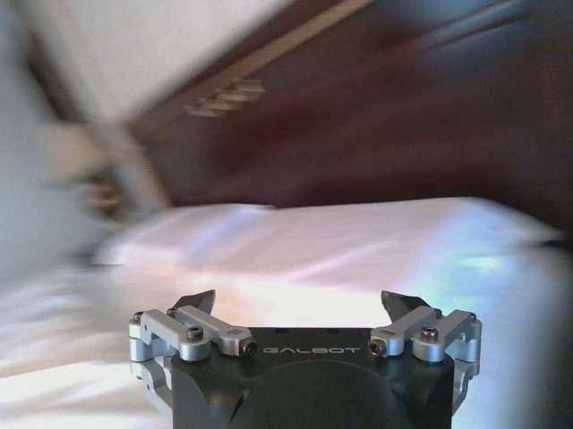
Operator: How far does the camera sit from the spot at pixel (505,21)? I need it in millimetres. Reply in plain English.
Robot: Close to 630mm.
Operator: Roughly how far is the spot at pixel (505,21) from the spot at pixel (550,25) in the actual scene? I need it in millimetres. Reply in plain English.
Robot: About 70mm, straight-line.
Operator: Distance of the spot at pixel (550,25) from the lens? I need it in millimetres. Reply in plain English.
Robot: Approximately 593mm.
